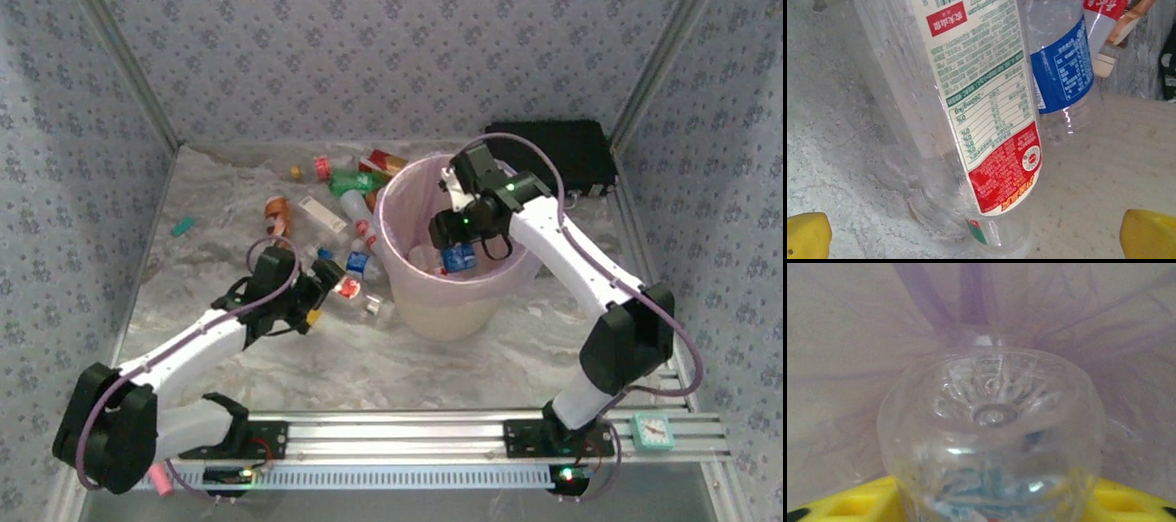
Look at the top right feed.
Aiming the tool tip at the red-labelled bottle @ (972,111) without moving forward requires 0.0 centimeters left and 2.9 centimeters up.
To be level with the red-labelled bottle @ (972,111), the gripper must still advance 2.7 centimeters.
